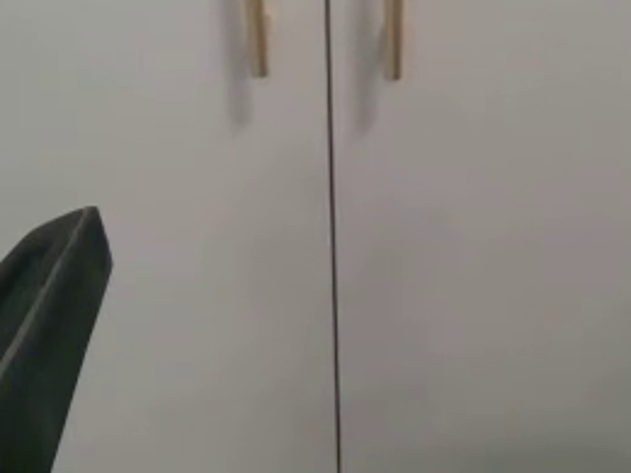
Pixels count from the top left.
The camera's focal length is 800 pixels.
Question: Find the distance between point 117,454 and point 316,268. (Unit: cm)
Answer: Roughly 28.1 cm

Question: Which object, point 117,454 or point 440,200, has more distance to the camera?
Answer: Point 117,454

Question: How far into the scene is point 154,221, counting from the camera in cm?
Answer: Roughly 57.8 cm

